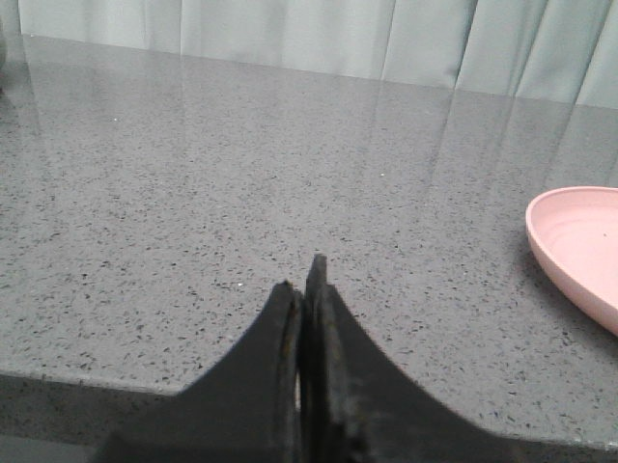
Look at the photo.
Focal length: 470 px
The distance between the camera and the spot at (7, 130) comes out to 0.40 m.
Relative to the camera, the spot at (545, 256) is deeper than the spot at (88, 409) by 0.06 m.
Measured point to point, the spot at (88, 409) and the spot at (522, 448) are 0.17 m apart.
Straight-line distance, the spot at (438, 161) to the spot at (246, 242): 0.24 m.
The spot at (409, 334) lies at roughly 0.22 m from the camera.
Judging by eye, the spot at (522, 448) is 0.18 m from the camera.
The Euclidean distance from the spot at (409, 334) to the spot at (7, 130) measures 0.37 m.
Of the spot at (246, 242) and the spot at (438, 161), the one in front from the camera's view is the spot at (246, 242).
